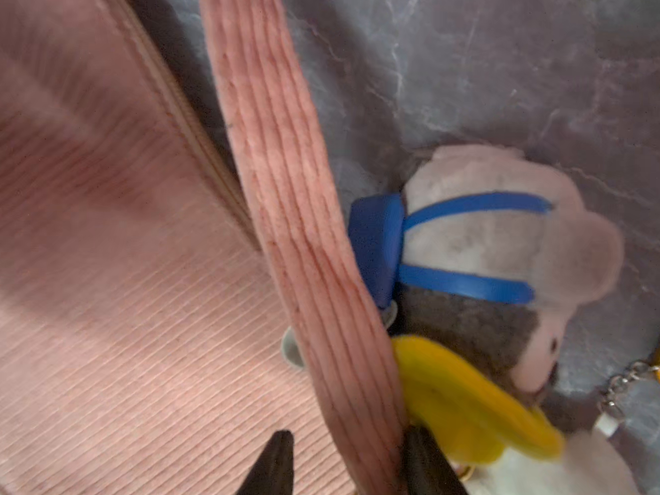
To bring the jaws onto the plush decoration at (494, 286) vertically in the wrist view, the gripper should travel 46 mm up.
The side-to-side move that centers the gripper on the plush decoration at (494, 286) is 35 mm to the right.
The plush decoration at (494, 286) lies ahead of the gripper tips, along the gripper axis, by 8 mm.
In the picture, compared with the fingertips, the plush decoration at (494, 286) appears higher.
